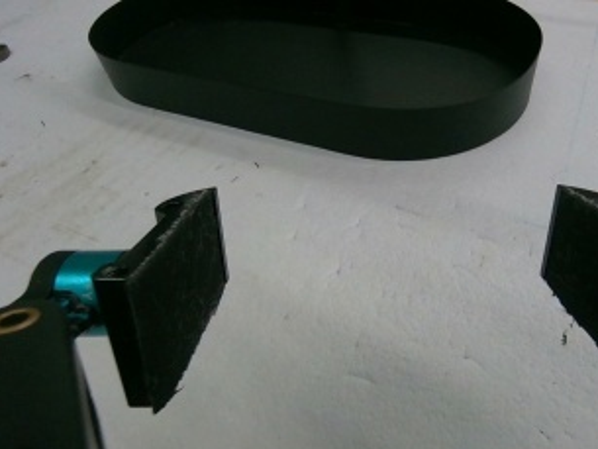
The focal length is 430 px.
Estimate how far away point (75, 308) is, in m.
0.077
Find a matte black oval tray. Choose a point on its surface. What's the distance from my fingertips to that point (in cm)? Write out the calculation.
Where the fingertips would meet: at (384, 259), depth ≈ 11.2 cm
Matte black oval tray: at (348, 128), depth ≈ 20.8 cm
Forward = object depth − fingertip depth = 20.8 − 11.2 = 9.6 cm
Right of the fingertips ≈ -1.0 cm
Down from the fingertips ≈ -5.9 cm
Straight-line distance = √(forward² + right² + down²) = √(9.6² + (-1.0)² + (-5.9)²) = 11.3 cm
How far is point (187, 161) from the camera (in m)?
0.227
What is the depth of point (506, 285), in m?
0.161
